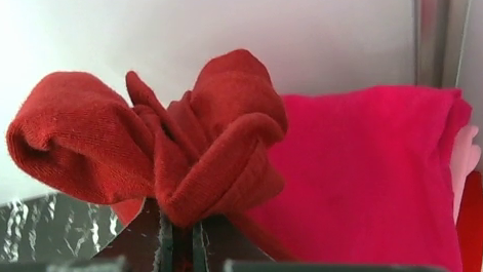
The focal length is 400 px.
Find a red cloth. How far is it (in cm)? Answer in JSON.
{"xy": [192, 155], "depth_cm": 11.2}
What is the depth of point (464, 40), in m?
0.318
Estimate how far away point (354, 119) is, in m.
0.330
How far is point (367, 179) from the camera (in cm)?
31.0
